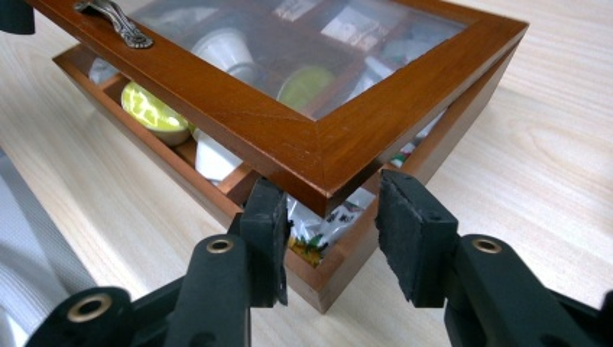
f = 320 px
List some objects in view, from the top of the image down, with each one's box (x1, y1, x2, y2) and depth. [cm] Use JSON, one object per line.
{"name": "brown wooden box", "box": [30, 0, 526, 312], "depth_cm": 9.9}
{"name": "gray mesh chair", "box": [0, 149, 95, 347], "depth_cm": 27.4}
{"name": "clear plastic packet", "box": [288, 188, 374, 266], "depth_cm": 15.1}

